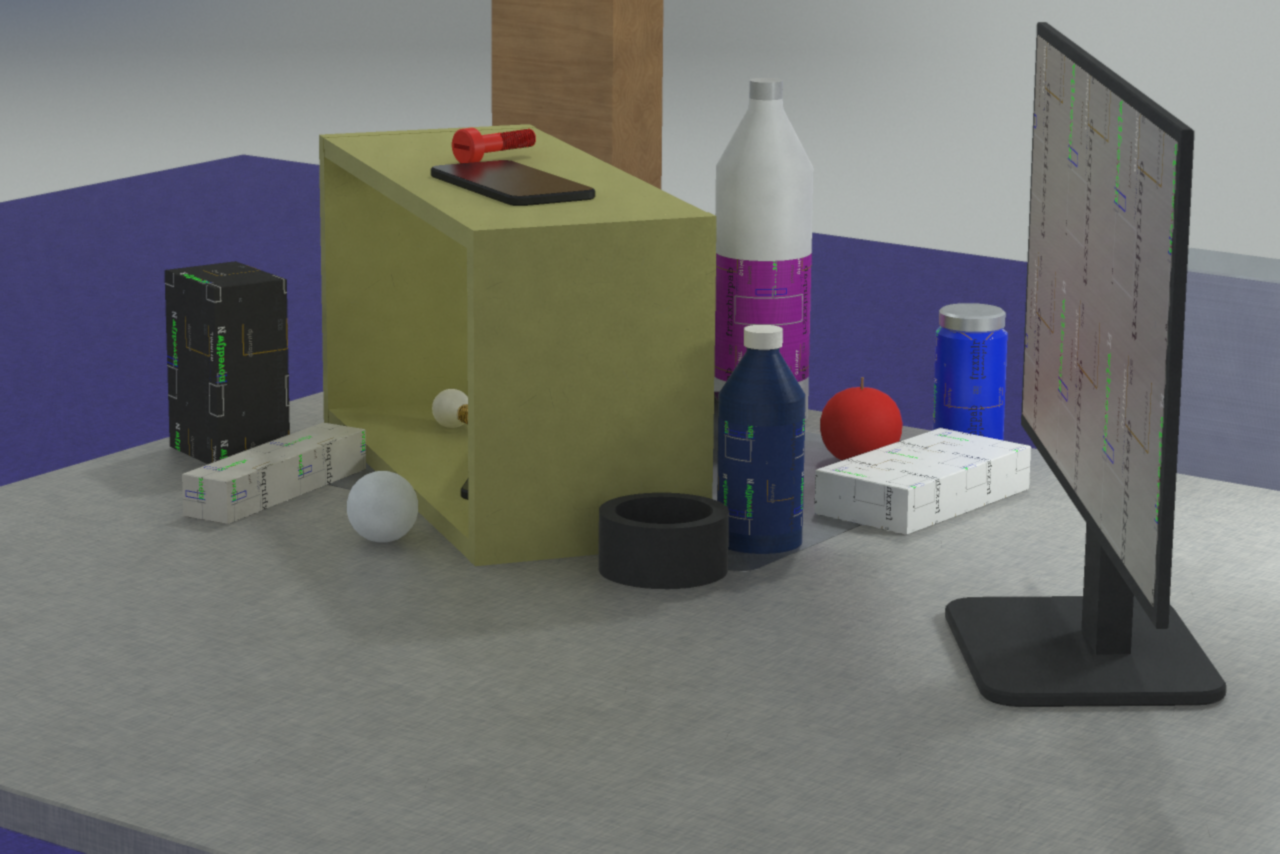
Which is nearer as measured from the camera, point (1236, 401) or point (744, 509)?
point (744, 509)

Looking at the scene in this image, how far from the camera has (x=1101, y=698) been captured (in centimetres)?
215.1

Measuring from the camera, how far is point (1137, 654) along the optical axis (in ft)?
7.32

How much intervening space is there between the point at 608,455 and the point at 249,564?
29.1cm

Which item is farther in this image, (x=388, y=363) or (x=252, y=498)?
(x=388, y=363)

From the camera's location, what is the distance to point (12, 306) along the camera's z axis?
706.4cm

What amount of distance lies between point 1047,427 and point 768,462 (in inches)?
9.23

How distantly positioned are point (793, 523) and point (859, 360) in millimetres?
4147

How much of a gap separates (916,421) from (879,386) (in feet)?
0.94

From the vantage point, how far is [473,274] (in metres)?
2.40

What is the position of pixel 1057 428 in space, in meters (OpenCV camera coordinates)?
(0.306, 0.001, 2.319)

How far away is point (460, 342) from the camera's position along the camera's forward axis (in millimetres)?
2888

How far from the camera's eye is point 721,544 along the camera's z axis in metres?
2.42

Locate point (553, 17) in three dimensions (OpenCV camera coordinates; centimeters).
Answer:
(-12.1, -57.1, 441.7)

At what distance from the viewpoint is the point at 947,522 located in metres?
2.58

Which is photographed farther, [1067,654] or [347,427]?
[347,427]

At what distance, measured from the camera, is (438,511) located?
8.338 feet
